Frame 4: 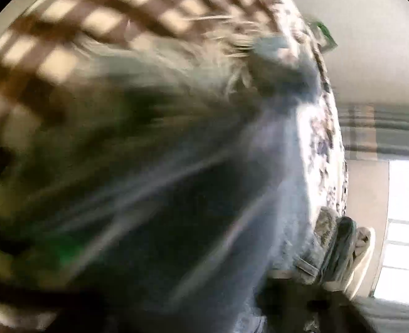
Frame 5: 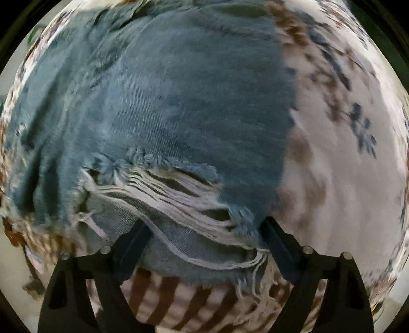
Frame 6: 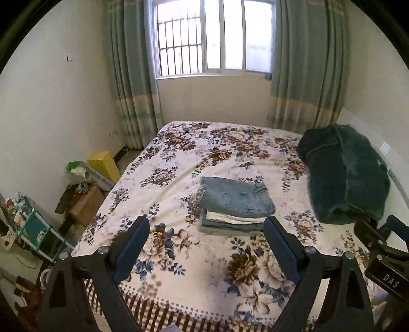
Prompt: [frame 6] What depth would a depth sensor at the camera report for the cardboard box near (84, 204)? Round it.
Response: It's 1.2 m away.

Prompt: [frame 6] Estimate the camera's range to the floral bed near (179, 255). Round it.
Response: Estimated at 0.6 m.

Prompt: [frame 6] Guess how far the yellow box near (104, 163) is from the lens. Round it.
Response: It's about 1.5 m away.

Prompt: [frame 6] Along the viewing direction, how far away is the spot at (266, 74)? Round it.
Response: The spot at (266, 74) sits about 1.4 m away.

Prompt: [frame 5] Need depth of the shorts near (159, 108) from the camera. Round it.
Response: 0.1 m.

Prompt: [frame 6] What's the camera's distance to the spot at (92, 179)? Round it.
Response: 1.3 m.

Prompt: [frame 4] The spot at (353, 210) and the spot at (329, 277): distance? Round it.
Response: 1.5 m

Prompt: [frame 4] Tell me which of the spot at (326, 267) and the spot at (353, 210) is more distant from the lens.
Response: The spot at (353, 210), it's more distant.

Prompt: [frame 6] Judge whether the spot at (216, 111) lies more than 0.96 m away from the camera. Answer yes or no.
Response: yes

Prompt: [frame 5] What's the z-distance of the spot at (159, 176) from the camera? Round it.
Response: 0.1 m.

